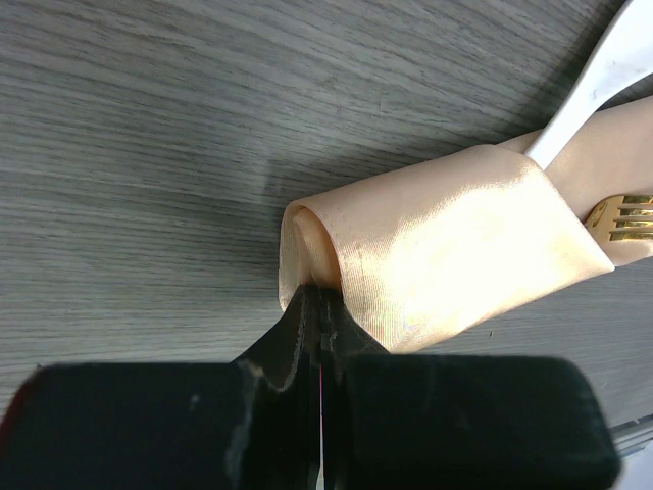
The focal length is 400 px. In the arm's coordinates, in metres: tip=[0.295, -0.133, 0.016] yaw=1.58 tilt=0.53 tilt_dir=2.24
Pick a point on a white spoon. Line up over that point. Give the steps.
White spoon: at (619, 61)
Going straight down, the gripper lands at: (311, 287)
Error right in the picture ~ 0.125 m
Error up in the picture ~ 0.076 m
Picture right, in the arm's axes = (cos(yaw), sin(yaw)) = (cos(1.58), sin(1.58)) = (-0.009, 1.000)
Picture up, in the arm's axes = (-sin(yaw), cos(yaw)) = (-1.000, -0.009)
Move = error right * picture right + error up * picture up = 0.125 * (-0.009, 1.000) + 0.076 * (-1.000, -0.009) = (-0.077, 0.124) m
New position = tip + move = (0.295, -0.133) + (-0.077, 0.124) = (0.218, -0.009) m
Length of the move = sqrt((-0.077)**2 + 0.124**2) = 0.146 m
Lined up to begin with (within 0.02 m)? 0.146 >= 0.02, so no
